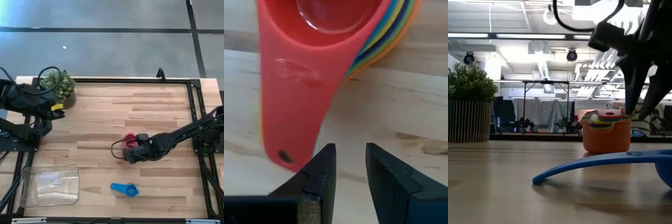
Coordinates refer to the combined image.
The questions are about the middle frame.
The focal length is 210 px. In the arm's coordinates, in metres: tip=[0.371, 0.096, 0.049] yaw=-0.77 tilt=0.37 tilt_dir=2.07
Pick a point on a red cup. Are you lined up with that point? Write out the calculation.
Red cup: pixel (315, 52)
Where the gripper would land: (373, 123)
Offset right in the image: about -0.016 m
Offset up in the image: about 0.050 m
Image right, in the arm's axes = (cos(yaw), sin(yaw)) = (cos(-0.77), sin(-0.77)) = (0.718, -0.696)
Image up, in the arm's axes = (-sin(yaw), cos(yaw)) = (0.696, 0.718)
Move = offset right * image right + offset up * image up = -0.016 * (0.718, -0.696) + 0.050 * (0.696, 0.718) = (0.023, 0.047) m
New position = tip + move = (0.371, 0.096) + (0.023, 0.047) = (0.394, 0.143) m
Length of the move = sqrt(0.023^2 + 0.047^2) = 0.052 m
Lined up (within 0.02 m)? 0.052 >= 0.02, so no
